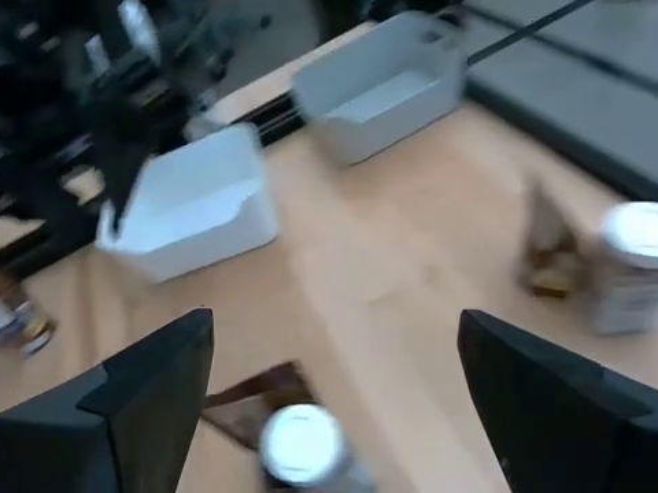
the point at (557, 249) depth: 35.4 cm
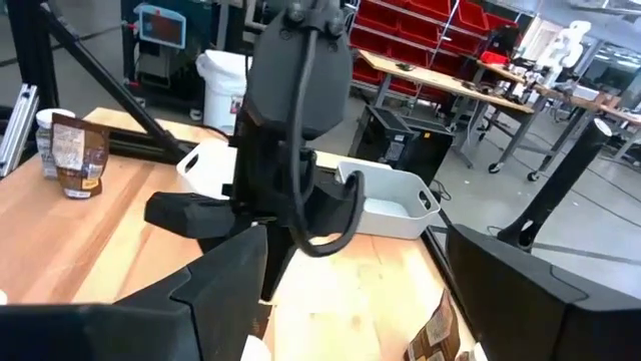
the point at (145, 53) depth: 238.7 cm
